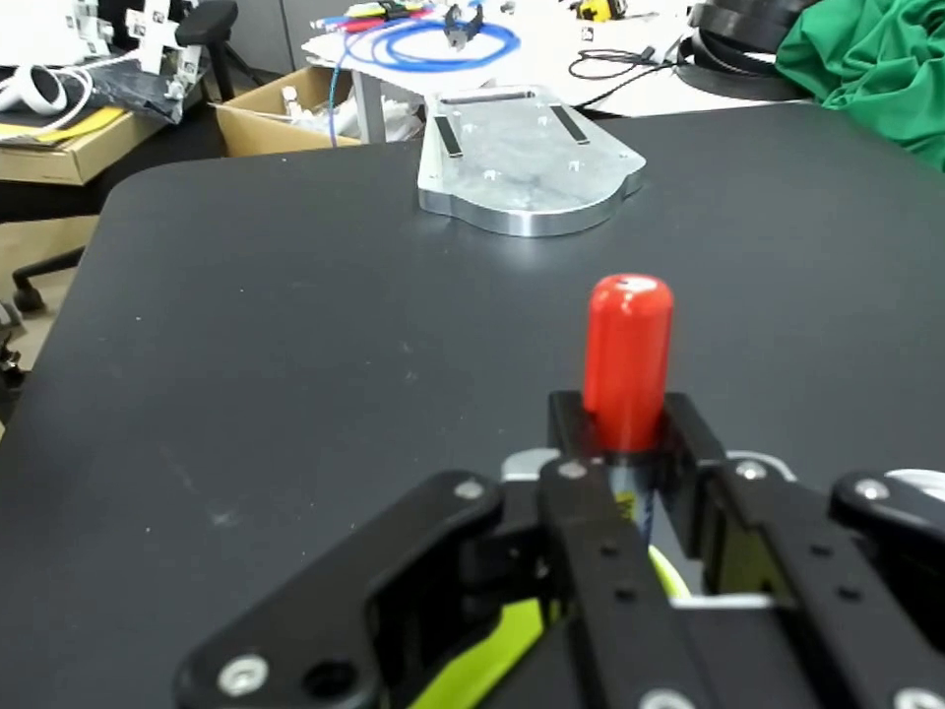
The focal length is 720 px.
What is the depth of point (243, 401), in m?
0.409
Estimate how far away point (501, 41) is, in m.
1.023
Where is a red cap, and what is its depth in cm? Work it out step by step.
Location: (632, 298)
Opposite edges: (618, 451), (634, 275)
Apparent size = √((634 - 618)² + (451 - 275)²) = 177 px
True size ≈ 4.0 cm
Depth = focal length × true size / apparent size = 720 × 4.0 / 177 = 16.3 cm
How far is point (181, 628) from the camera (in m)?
0.299
